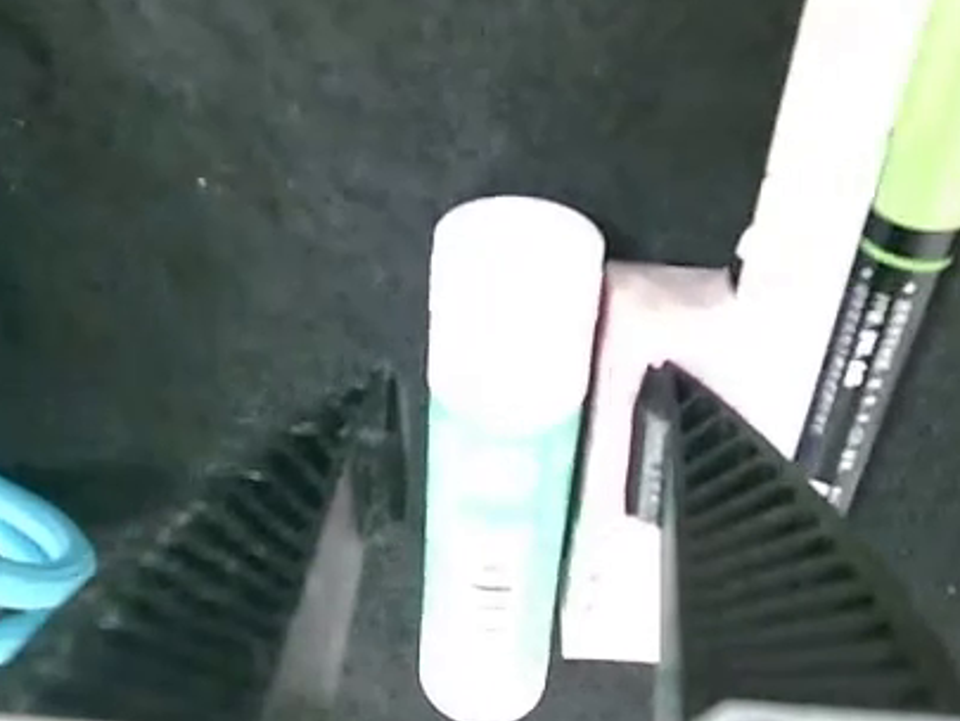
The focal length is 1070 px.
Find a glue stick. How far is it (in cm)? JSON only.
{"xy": [501, 463], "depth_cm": 13.7}
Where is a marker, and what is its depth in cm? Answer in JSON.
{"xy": [958, 157], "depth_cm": 11.8}
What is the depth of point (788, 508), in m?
0.104
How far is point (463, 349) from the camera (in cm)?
13.0
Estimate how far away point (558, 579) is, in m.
0.164
